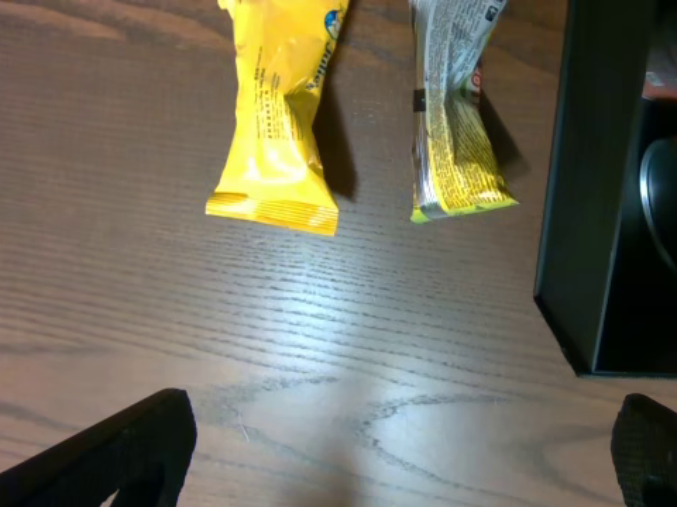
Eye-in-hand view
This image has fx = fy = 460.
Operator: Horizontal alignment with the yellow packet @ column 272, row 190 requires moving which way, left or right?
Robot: Left
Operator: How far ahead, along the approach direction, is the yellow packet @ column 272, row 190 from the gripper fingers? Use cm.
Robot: 14cm
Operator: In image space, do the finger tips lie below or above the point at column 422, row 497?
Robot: Above
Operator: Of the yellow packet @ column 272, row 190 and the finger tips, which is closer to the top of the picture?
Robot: The yellow packet @ column 272, row 190
